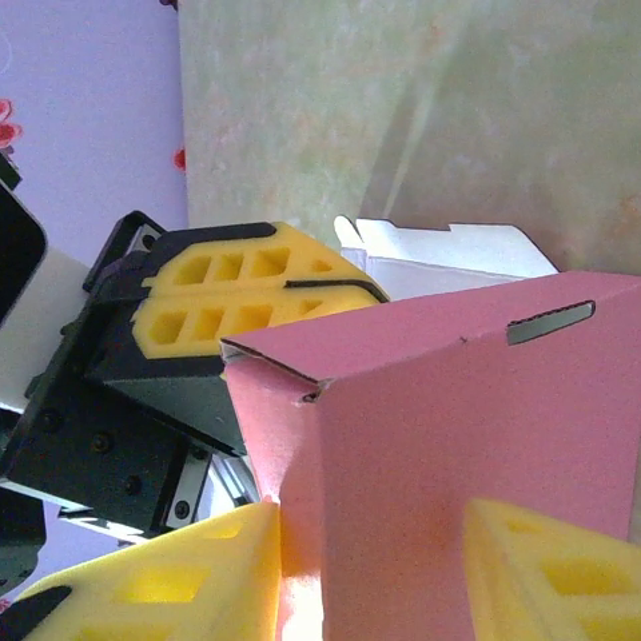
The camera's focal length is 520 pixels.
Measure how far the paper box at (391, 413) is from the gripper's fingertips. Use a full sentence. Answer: Measured from the fingertips, the paper box at (391, 413) is 26 millimeters away.
